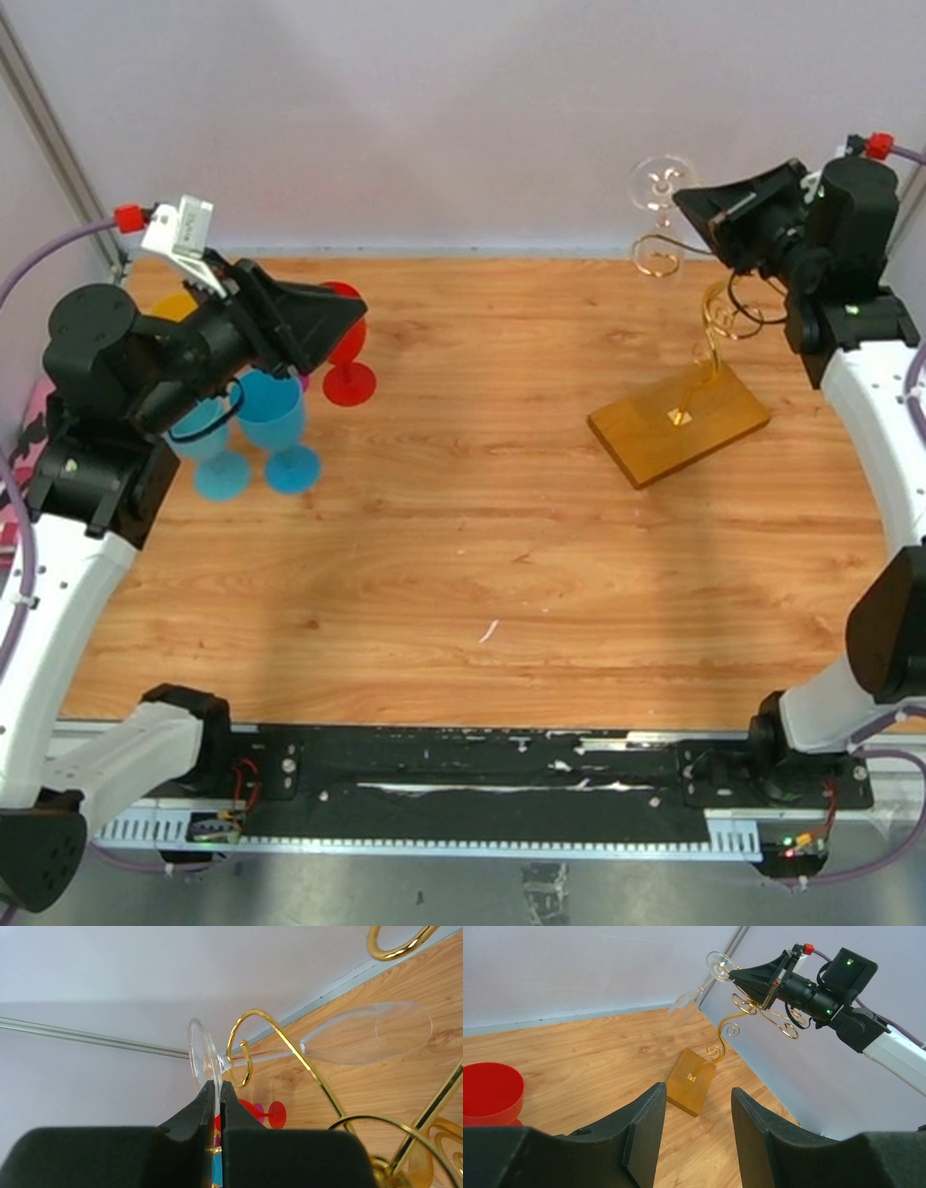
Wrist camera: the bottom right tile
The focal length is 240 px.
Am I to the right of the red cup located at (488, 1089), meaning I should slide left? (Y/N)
Y

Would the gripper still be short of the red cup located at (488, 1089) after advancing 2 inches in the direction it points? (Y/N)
Y

